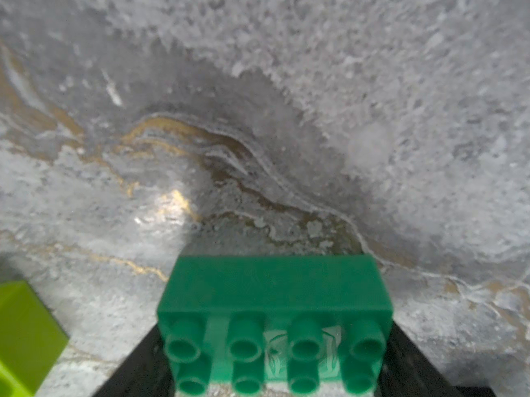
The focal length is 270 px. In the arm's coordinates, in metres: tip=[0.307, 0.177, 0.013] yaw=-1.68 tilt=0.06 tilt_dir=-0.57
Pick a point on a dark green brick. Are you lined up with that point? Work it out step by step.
Dark green brick: pixel (274, 289)
Going straight down, the gripper lands at: (279, 325)
Gap right in the picture ≈ -0.002 m
Gap up in the picture ≈ 0.026 m
Picture right, in the arm's axes = (cos(yaw), sin(yaw)) = (cos(-1.68), sin(-1.68)) = (-0.109, -0.994)
Picture up, in the arm's axes = (-sin(yaw), cos(yaw)) = (0.994, -0.109)
Move = gap right * picture right + gap up * picture up = -0.002 * (-0.109, -0.994) + 0.026 * (0.994, -0.109) = (0.026, -0.001) m
Goal = tip + move = (0.307, 0.177) + (0.026, -0.001) = (0.333, 0.176) m
Distance to move = sqrt(0.026^2 + (-0.001)^2) = 0.026 m
Lined up (within 0.02 m)? 0.026 >= 0.02, so no
